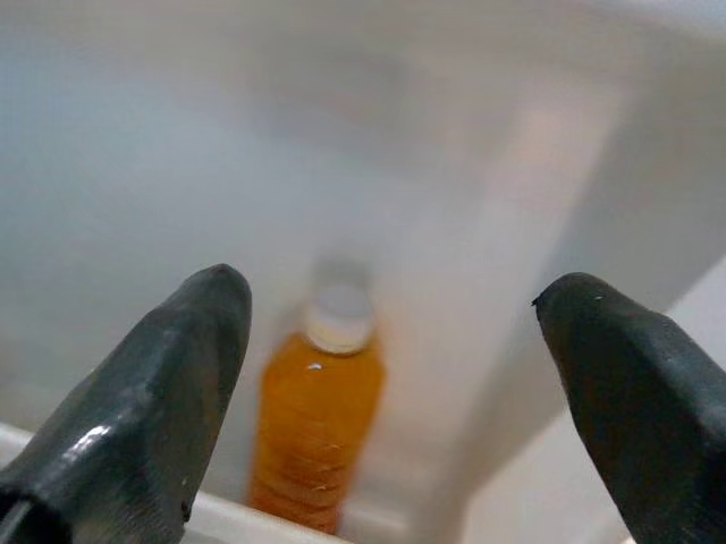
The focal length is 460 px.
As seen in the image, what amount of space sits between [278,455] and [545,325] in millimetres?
155

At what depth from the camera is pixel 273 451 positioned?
0.212 m

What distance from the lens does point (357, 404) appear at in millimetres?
198

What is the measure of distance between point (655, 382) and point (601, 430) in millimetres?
17

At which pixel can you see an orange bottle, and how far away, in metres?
[313,414], 0.195 metres

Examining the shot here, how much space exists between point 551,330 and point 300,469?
0.155 meters

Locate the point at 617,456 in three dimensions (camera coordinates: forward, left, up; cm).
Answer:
(7.2, -4.0, -3.0)

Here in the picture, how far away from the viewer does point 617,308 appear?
0.078 m

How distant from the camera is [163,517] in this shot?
6.3 centimetres

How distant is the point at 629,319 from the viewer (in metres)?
0.074

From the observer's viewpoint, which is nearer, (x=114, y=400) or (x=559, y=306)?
(x=114, y=400)

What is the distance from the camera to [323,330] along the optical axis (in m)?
0.188

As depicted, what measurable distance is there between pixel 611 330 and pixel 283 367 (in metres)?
0.147

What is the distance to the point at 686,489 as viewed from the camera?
0.197 ft

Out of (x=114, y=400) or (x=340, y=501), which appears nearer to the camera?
(x=114, y=400)

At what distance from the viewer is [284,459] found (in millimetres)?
210

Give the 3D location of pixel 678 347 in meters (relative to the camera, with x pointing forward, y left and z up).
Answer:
(0.066, -0.046, -0.012)
